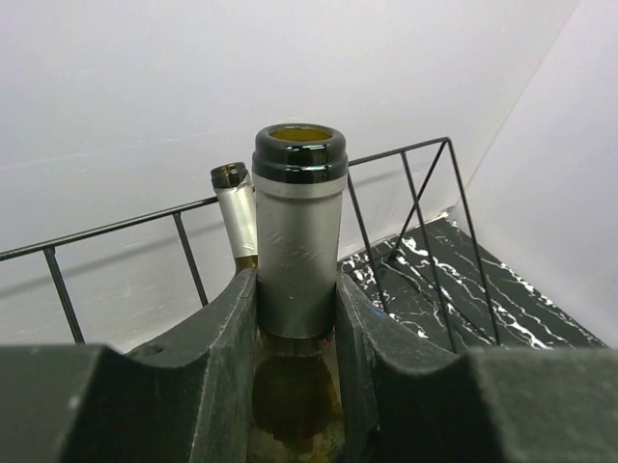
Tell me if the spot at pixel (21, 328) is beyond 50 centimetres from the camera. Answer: no
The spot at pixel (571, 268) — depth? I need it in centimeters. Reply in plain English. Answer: Around 57.6 centimetres.
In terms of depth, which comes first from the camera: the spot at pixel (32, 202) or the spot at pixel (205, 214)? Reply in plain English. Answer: The spot at pixel (32, 202) is closer.
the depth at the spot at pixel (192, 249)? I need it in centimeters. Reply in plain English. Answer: Roughly 38.5 centimetres from the viewpoint.
